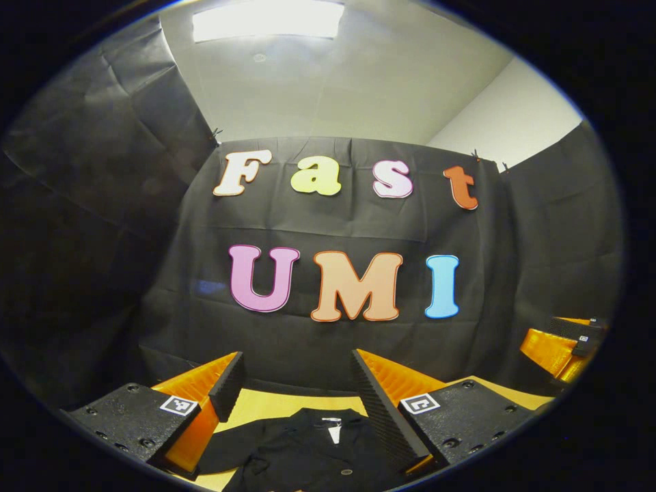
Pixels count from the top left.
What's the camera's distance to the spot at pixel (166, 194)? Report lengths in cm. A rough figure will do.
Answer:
The camera is 71 cm from the spot at pixel (166, 194).
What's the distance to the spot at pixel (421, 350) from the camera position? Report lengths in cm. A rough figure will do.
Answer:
It's 71 cm away.
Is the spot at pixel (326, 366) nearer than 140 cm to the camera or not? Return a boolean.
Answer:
true
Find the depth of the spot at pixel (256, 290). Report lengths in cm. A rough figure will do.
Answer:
Its depth is about 81 cm.
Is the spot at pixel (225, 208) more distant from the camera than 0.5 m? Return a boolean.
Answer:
true
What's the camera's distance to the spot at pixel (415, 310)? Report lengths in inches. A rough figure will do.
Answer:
Its depth is about 30 in.
